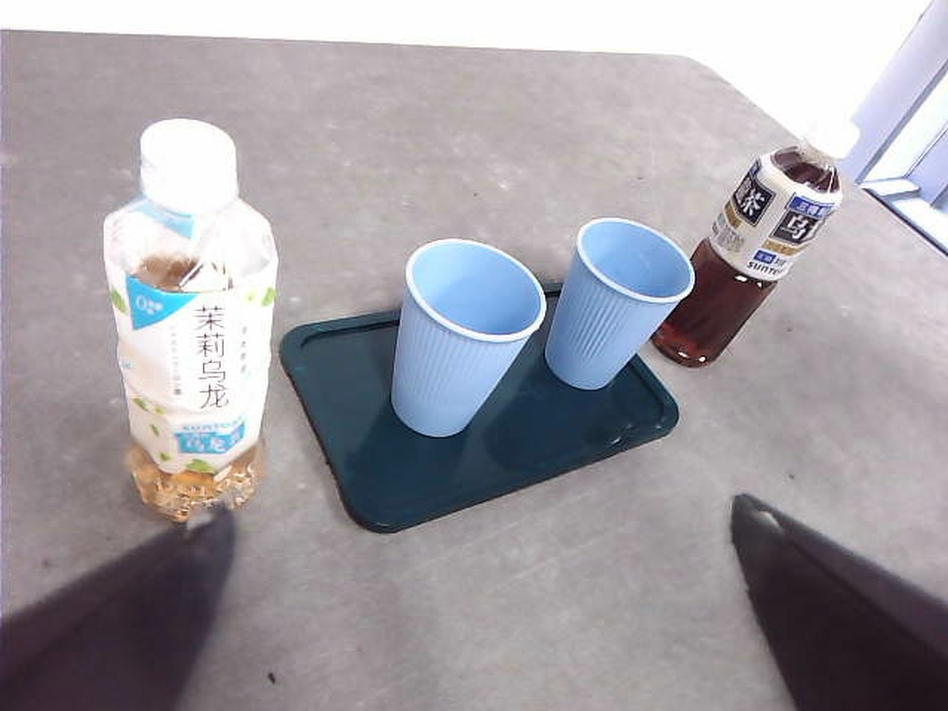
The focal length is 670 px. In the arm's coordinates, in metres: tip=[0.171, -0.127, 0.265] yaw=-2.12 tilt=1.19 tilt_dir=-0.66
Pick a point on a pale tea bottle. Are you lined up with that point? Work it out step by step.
Pale tea bottle: pixel (190, 317)
Going straight down, the gripper lands: below the picture
Gap right in the picture ≈ -0.093 m
Gap up in the picture ≈ 0.125 m
Picture right, in the arm's axes = (cos(yaw), sin(yaw)) = (cos(-2.12), sin(-2.12)) = (-0.522, -0.853)
Picture up, in the arm's axes = (-sin(yaw), cos(yaw)) = (0.853, -0.522)
Move = gap right × picture right + gap up × picture up = -0.093 × (-0.522, -0.853) + 0.125 × (0.853, -0.522) = (0.155, 0.014) m
Target = tip + move = (0.171, -0.127) + (0.155, 0.014) = (0.326, -0.113) m
Distance to move = √(0.155² + 0.014²) = 0.156 m
Lined up (within 0.02 m)? 0.156 ≥ 0.02, so no
